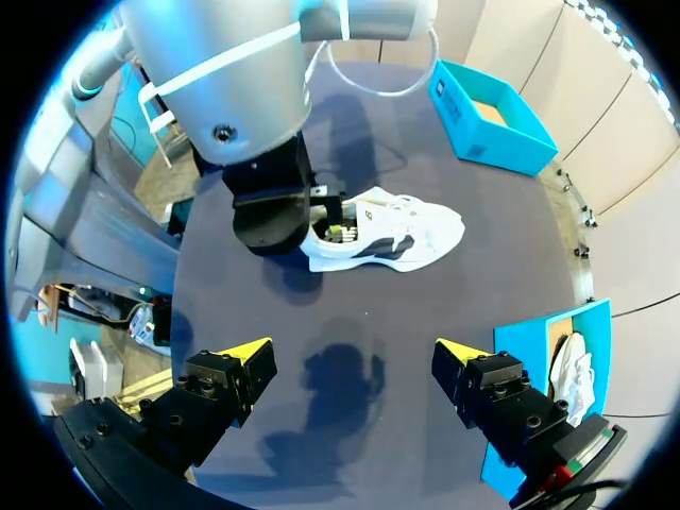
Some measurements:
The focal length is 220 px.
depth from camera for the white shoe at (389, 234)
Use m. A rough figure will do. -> 0.31
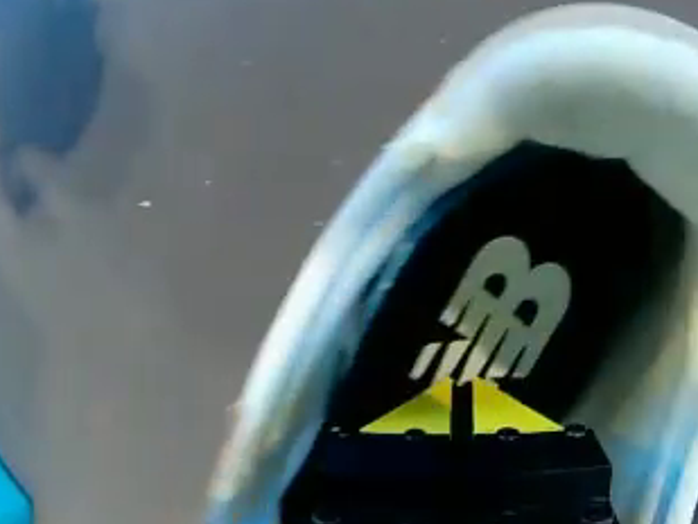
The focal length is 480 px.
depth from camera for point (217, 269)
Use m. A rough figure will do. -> 0.19
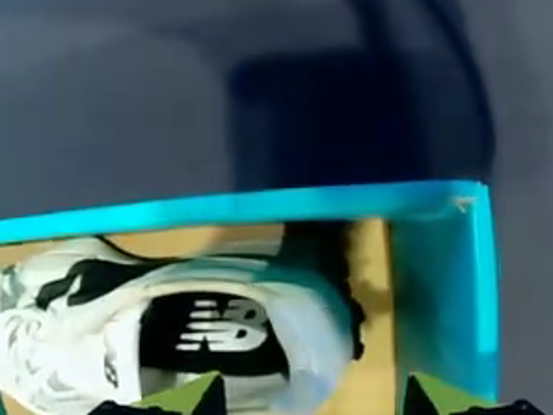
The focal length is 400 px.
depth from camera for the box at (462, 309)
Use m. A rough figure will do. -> 0.13
